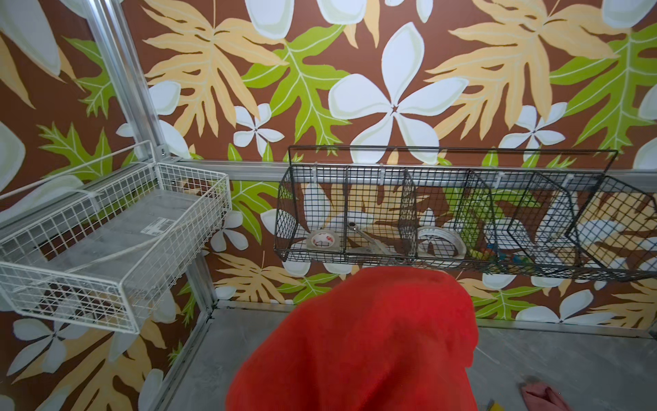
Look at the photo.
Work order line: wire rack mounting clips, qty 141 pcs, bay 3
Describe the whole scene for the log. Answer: A large piece of red fabric fills the lower middle of the view, above a grey surface. Behind it, a black wire rack with several compartments holds a few small items, and a white wire basket hangs to the left. The walls are brown with a print of white flowers and green and tan leaves.
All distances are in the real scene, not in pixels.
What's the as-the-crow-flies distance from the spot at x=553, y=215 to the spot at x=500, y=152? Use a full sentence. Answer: The vector from the spot at x=553, y=215 to the spot at x=500, y=152 has a length of 7.6 inches.
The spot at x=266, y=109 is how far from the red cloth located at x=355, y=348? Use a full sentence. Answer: Between the red cloth located at x=355, y=348 and the spot at x=266, y=109, the distance is 16.6 inches.
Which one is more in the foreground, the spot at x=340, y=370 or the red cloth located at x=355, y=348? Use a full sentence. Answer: Comparing how far the spot at x=340, y=370 and the red cloth located at x=355, y=348 are from the camera, the nearer is the spot at x=340, y=370.
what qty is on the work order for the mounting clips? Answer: 141 pcs
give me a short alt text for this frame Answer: Red fabric held up in front of wire baskets mounted on a wall with a tropical leaf and flower print.
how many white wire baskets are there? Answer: There is one white wire basket, on the left.
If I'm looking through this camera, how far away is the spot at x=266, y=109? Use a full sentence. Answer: Measured from the camera, the spot at x=266, y=109 is 17.0 inches away.
